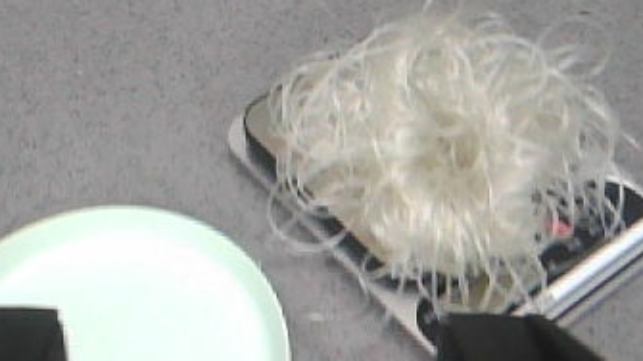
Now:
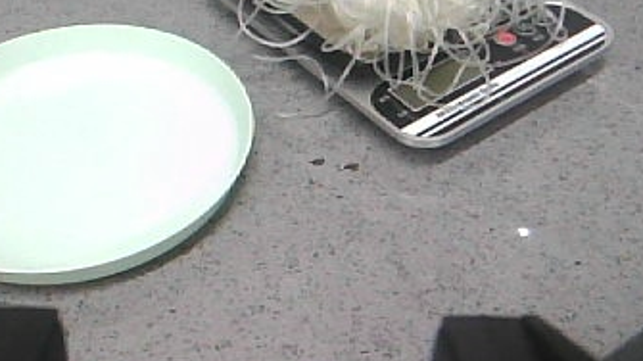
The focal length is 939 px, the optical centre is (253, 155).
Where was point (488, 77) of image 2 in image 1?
[541, 287]
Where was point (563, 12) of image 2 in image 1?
[621, 195]
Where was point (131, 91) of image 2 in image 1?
[154, 289]
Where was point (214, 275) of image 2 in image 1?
out of view
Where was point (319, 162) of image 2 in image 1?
out of view
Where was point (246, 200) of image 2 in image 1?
out of view
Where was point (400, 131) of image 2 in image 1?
out of view
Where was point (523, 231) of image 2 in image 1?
out of view
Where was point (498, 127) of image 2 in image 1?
hidden
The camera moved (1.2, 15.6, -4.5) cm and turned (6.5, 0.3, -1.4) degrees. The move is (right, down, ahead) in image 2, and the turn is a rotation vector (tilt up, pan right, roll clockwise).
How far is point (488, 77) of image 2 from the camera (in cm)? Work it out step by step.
Same point in image 1: (541, 287)
Lens distortion: small
Without the rotation = (541, 287) rotated by (-6.5, -0.3, 1.4) degrees = (538, 405)
Parallax in y = 405 - 77 = 328 px
Pixels from centre = 405 - 155 = 250 px
Depth = (focal length · move down - pixels from centre · move ahead) / parallax = (939 · 15.6 - 250 · (-4.5)) / 328 = (14648.4 - (-1125)) / 328 = 15773.4 / 328 = 48.1 cm
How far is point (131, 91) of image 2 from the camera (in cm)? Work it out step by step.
Same point in image 1: (154, 289)
Lens distortion: small
Without the rotation = (154, 289) rotated by (-6.5, -0.3, 1.4) degrees = (142, 397)
Parallax in y = 397 - 91 = 306 px
Pixels from centre = 397 - 155 = 242 px
Depth = (focal length · move down - pixels from centre · move ahead) / parallax = (939 · 15.6 - 242 · (-4.5)) / 306 = (14648.4 - (-1089)) / 306 = 15737.4 / 306 = 51.4 cm
